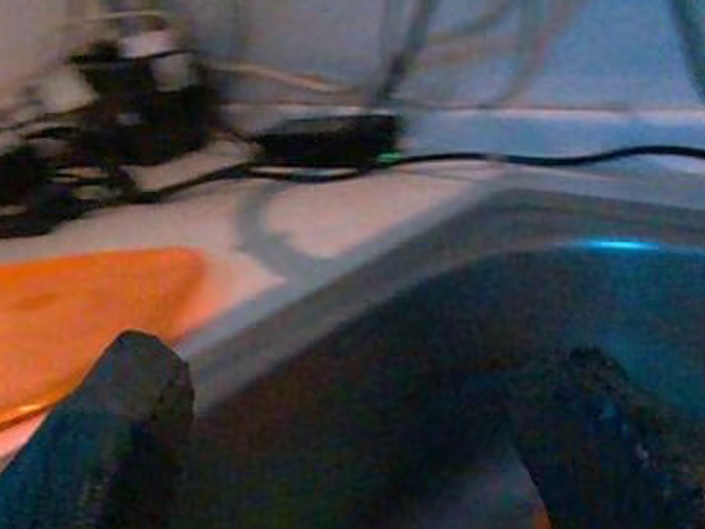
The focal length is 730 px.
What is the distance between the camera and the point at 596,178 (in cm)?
49.9

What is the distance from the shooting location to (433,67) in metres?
0.593

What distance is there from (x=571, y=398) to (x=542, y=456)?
0.010 meters

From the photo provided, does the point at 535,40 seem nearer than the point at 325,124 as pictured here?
Yes

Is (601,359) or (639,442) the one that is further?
(601,359)

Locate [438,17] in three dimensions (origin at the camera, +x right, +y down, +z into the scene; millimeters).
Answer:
(64, -187, 566)

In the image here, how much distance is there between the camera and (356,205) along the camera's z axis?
554 millimetres

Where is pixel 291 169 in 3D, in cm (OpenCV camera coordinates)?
(-5.7, -8.6, 66.9)

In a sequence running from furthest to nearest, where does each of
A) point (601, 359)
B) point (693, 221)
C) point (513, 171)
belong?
point (513, 171) → point (693, 221) → point (601, 359)

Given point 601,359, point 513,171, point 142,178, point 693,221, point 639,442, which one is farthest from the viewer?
point 142,178

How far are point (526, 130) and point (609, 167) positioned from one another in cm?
6.9

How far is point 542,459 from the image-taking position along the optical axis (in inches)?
3.72

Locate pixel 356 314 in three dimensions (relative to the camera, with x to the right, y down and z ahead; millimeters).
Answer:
(2, 29, 409)

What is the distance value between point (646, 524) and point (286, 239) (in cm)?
46.3

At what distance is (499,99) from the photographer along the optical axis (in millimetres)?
568

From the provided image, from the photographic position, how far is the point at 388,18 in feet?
1.963

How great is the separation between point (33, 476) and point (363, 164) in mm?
579

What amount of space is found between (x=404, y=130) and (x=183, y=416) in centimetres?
56.0

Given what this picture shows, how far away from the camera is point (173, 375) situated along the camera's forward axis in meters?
0.089

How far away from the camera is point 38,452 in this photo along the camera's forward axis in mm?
68

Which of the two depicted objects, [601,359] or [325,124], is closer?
[601,359]

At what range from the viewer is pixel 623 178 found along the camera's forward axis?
0.490 m

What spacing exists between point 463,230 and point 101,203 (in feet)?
1.309
